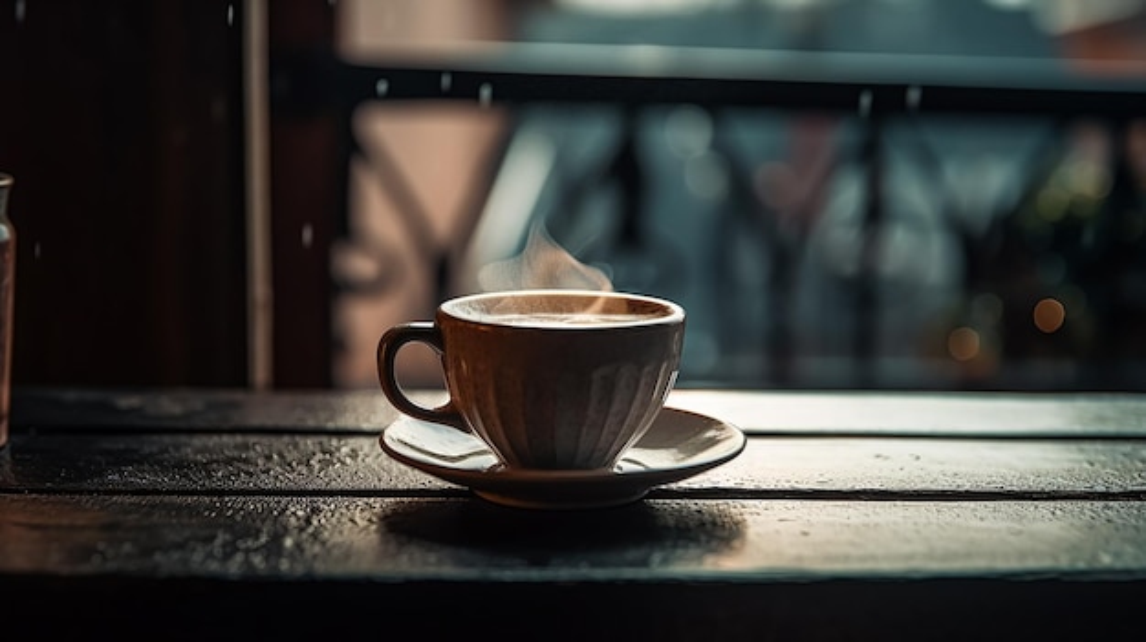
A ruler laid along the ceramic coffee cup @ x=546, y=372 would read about 11.4 centimeters.
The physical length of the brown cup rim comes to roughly 9.8 centimeters.
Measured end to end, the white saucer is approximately 14.2 centimeters.
